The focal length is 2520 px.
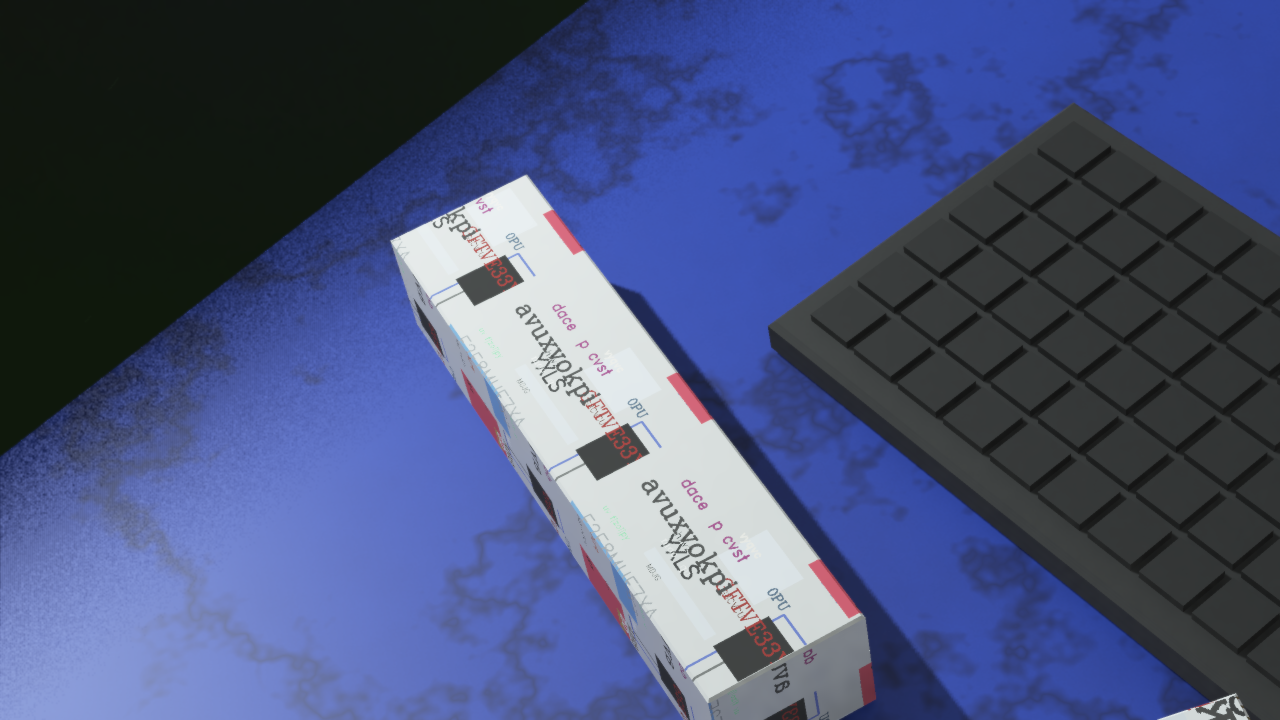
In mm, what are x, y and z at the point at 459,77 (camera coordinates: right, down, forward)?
(-100, -156, 1390)

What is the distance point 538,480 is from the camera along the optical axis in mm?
724

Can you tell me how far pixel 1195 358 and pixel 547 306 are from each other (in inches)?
7.41

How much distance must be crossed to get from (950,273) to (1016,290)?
2.1cm

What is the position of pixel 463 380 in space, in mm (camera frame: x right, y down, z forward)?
(-54, 6, 764)

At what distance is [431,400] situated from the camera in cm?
77.7

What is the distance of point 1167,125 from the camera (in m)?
0.807

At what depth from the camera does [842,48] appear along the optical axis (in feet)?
2.796

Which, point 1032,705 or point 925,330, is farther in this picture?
point 925,330

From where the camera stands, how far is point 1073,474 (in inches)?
27.66

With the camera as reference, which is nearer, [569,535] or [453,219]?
[569,535]

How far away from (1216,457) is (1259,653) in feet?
0.214

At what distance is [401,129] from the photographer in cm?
137.7

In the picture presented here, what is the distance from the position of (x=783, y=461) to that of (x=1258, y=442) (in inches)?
5.36

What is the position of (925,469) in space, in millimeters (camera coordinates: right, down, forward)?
(83, 32, 728)

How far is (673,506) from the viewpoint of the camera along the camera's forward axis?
686 millimetres

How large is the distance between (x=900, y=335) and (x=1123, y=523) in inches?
3.69

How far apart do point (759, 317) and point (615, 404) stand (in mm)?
85

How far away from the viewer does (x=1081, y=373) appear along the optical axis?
28.62 inches

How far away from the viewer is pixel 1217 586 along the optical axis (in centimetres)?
67.6
